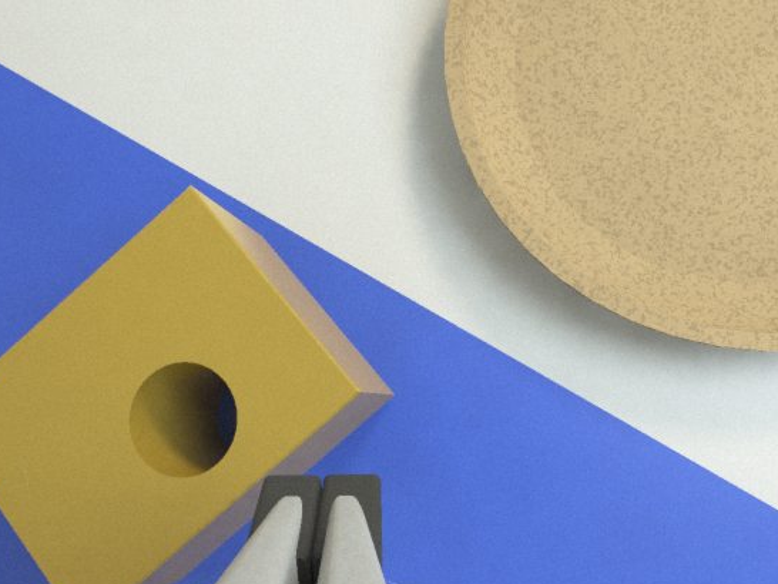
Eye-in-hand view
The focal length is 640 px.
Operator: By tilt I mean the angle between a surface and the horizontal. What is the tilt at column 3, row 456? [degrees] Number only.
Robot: 0
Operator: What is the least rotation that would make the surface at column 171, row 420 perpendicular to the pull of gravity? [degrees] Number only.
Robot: 90
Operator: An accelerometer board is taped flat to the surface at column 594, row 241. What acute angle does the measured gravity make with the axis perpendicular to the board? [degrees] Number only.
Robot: 21
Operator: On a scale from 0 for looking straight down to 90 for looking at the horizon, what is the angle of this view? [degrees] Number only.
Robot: 14
